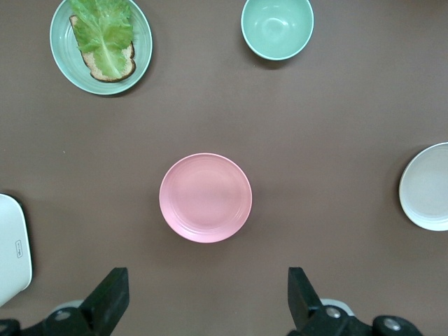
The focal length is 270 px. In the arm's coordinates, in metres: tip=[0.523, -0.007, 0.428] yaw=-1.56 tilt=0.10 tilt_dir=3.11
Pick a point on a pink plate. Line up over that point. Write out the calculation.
Pink plate: at (206, 194)
Going straight down, the gripper lands at: (222, 162)
Gap right in the image: about -0.037 m
Gap up in the image: about -0.072 m
Image right, in the arm's axes = (cos(yaw), sin(yaw)) = (cos(-1.56), sin(-1.56)) = (0.011, -1.000)
Image up, in the arm's axes = (-sin(yaw), cos(yaw)) = (1.000, 0.011)
Move = gap right * image right + gap up * image up = -0.037 * (0.011, -1.000) + (-0.072) * (1.000, 0.011) = (-0.072, 0.036) m
New position = tip + move = (0.523, -0.007) + (-0.072, 0.036) = (0.451, 0.029) m
Distance to move = sqrt((-0.072)^2 + 0.036^2) = 0.080 m
Lined up before moving (within 0.02 m)? 0.080 >= 0.02, so no
